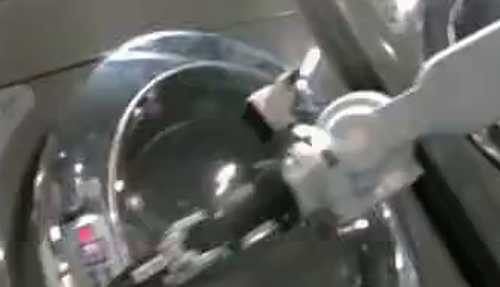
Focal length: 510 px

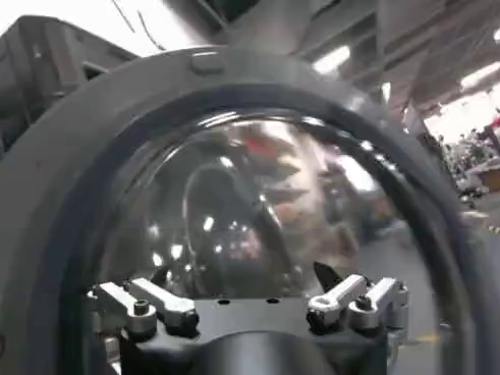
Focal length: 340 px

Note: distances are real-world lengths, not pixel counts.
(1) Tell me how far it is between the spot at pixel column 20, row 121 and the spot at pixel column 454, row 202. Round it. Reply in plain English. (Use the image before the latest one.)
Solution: Approximately 70 cm.
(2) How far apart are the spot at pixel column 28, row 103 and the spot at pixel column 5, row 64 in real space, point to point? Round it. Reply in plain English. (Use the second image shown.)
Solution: Roughly 6 cm.
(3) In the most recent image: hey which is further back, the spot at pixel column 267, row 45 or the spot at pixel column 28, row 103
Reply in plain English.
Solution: The spot at pixel column 267, row 45, I'd say.
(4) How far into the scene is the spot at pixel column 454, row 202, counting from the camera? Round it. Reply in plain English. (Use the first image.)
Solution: Somewhere near 88 cm.
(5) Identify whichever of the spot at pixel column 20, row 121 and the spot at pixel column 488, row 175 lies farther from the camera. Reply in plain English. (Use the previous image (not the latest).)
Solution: That would be the spot at pixel column 488, row 175.
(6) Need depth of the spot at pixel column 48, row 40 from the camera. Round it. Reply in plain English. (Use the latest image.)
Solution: Depth: 45 cm.
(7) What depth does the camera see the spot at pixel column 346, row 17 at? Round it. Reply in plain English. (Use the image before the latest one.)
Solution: About 97 cm from the camera.
